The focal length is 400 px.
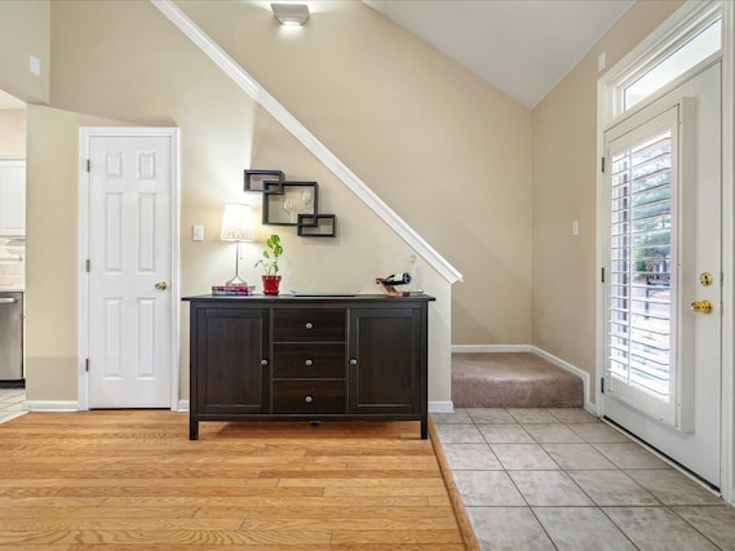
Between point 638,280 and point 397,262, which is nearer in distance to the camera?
point 638,280

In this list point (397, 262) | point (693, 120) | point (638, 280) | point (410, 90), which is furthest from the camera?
point (410, 90)

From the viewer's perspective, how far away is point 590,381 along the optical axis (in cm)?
292

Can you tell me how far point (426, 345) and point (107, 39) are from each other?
3.30m

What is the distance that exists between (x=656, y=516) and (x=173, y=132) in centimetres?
372

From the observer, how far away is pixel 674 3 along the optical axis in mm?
2081

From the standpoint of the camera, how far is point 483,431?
264 centimetres

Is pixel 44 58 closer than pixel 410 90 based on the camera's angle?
Yes

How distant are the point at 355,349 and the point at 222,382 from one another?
0.87 m

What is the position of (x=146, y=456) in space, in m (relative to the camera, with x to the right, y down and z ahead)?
(-1.28, 1.05, 2.40)

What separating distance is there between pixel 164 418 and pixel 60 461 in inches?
26.7

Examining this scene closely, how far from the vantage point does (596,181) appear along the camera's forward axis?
9.36ft

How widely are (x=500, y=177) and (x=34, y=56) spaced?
13.1 ft

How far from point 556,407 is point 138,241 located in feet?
11.2

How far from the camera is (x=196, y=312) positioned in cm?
259

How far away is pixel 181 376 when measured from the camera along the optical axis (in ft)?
10.2

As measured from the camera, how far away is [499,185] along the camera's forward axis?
13.4ft

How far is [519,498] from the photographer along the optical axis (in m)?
1.86

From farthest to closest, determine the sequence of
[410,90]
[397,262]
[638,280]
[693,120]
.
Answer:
[410,90] → [397,262] → [638,280] → [693,120]

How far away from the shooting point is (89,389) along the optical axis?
3179 mm

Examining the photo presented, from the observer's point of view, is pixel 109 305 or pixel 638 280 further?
pixel 109 305

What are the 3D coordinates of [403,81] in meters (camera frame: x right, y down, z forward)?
(0.37, -1.95, 4.05)

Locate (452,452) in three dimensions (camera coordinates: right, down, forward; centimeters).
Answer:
(50, 104, 235)
